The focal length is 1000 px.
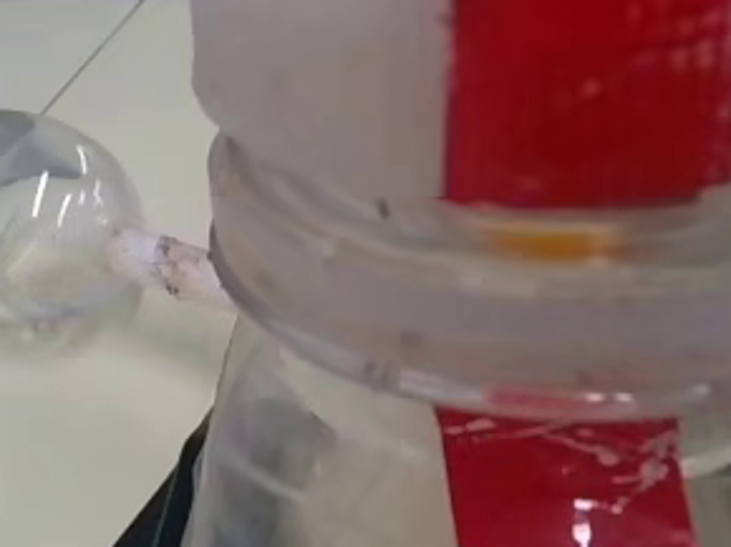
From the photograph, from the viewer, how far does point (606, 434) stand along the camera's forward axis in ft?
0.19

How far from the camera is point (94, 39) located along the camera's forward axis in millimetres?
583

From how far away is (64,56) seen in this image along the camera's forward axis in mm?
564

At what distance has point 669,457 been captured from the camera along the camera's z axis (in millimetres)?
60

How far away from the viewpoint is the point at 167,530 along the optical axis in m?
0.07

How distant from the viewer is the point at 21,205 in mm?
318

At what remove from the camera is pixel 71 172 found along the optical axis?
12.57 inches

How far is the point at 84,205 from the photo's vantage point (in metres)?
0.32

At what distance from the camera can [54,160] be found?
0.32 meters
